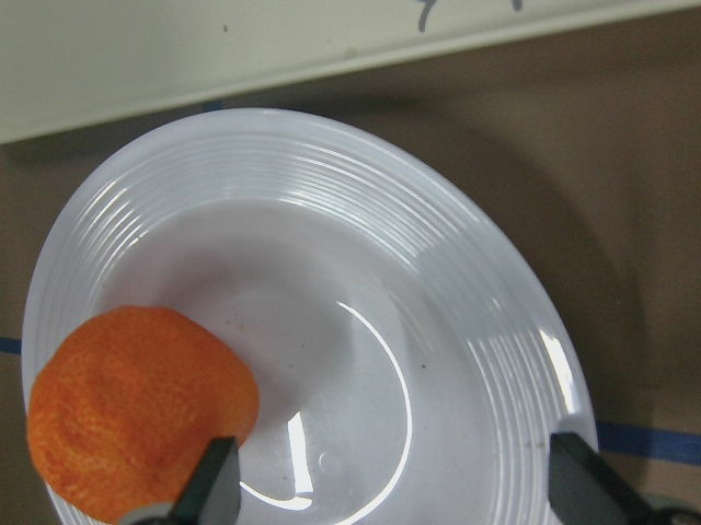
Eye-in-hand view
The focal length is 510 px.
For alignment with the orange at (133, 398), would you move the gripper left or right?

I'm going with left.

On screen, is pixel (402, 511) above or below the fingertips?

Pixel (402, 511) appears below the fingertips in the picture.

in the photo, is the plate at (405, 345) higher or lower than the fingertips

The plate at (405, 345) is higher in the photo.

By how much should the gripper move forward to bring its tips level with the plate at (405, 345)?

The plate at (405, 345) is 0.016 m ahead.

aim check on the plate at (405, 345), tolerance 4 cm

yes

